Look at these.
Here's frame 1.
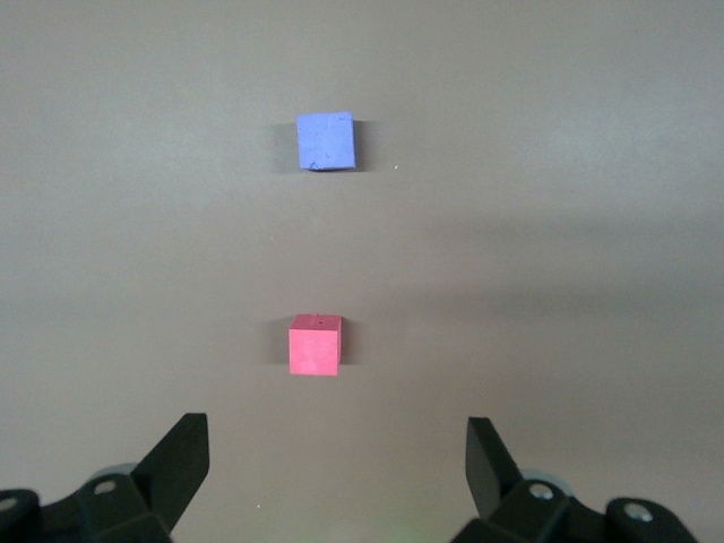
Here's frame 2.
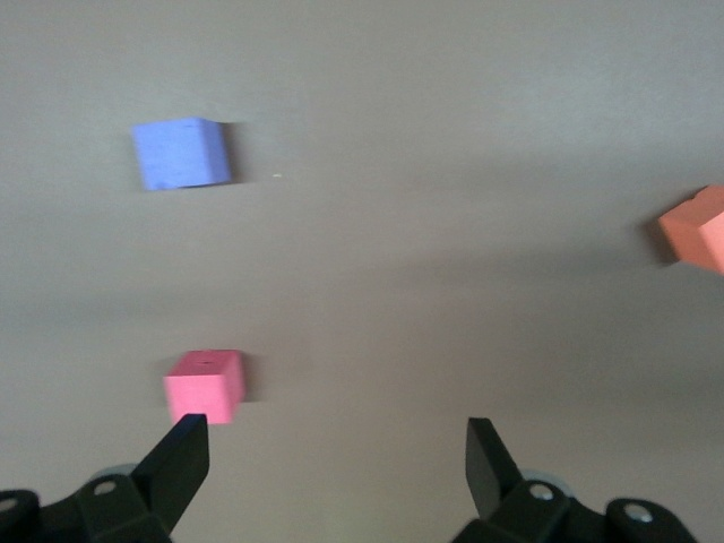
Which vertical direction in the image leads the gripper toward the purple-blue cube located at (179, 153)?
up
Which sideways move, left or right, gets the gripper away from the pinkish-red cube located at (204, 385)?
right
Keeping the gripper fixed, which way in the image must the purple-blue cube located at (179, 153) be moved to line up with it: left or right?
right
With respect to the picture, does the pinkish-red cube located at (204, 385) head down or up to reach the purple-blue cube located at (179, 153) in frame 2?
up
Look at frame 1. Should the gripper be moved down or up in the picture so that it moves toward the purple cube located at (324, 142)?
up
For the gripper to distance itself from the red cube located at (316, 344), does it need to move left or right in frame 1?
right
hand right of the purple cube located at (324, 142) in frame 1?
yep
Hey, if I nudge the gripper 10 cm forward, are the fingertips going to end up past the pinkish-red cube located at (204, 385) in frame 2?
nope
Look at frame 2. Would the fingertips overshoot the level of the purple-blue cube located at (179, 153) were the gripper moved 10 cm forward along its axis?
nope
